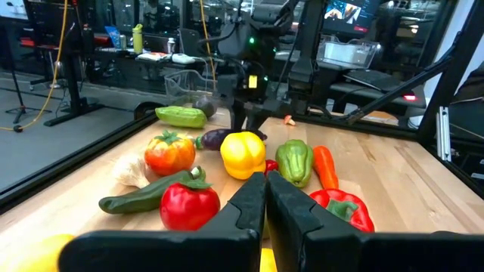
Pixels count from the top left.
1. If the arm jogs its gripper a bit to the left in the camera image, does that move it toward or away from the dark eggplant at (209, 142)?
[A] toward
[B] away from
[A]
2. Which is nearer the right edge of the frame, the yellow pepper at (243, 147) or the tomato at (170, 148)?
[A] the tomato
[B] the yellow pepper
[B]
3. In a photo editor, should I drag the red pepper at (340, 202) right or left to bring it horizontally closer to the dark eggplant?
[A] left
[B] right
[A]
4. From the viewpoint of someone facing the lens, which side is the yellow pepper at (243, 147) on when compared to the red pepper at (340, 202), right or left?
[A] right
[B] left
[A]
